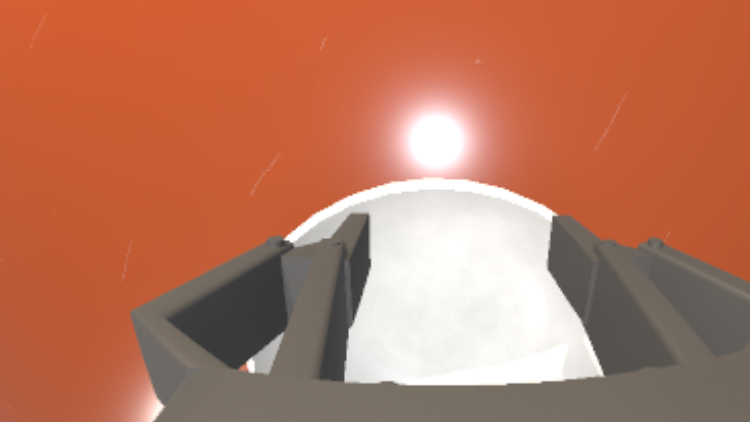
[request] What's the remaining forward stroke to the bowl @ x=453, y=290? Round it.
[reply] ~2 in
[request] lateral/vertical alignment correction for point x=90, y=100
Round it.
[reply] left: 8 in / up: 2 in
[request] Are the gripper fingertips closer than 5.5 in to point x=19, y=213? (yes/no)
[reply] no
